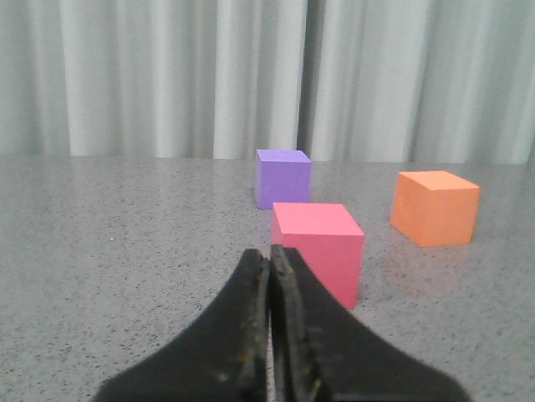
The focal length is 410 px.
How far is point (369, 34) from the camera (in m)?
0.719
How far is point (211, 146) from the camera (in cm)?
72.9
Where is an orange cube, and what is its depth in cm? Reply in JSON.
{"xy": [435, 203], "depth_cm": 40.8}
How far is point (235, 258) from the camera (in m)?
0.373
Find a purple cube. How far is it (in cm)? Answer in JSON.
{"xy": [282, 169], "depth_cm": 48.2}
